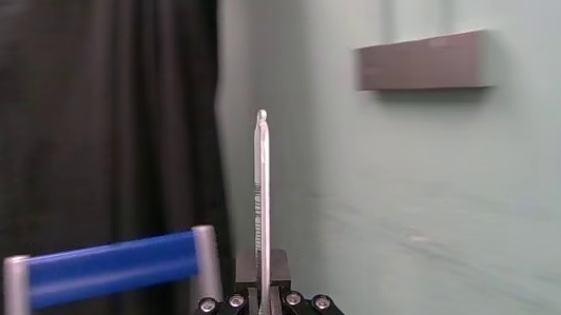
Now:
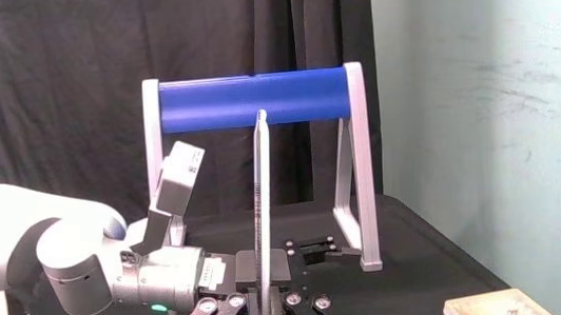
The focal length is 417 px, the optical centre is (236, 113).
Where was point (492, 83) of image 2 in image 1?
[318, 208]
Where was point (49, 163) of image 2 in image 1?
out of view
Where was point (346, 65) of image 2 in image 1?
[194, 229]
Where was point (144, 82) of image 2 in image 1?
[11, 261]
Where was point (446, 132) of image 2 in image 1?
[288, 242]
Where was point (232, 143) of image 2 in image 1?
hidden
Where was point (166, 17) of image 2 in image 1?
[29, 139]
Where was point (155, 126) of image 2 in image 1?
[21, 305]
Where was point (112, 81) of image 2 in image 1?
out of view
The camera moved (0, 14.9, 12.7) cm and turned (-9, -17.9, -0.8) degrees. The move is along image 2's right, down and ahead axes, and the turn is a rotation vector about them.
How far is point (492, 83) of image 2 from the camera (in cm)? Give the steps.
Match in image 1: (318, 208)
Lens distortion: small
Corrected for the turn = (318, 208) rotated by (9, 17.9, 0.8) degrees = (462, 150)
Disparity in y = 150 - 83 = 67 px
Pixels from centre = 150 - 113 = 37 px
Depth = (focal length * move down - pixels from centre * move ahead) / disparity = (417 * 14.9 - 37 * 12.7) / 67 = (6213.3 - 469.9) / 67 = 5743.4 / 67 = 85.7 cm
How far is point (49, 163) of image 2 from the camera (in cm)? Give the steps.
Match in image 1: out of view, so can't triangulate
Depth: about 140.3 cm
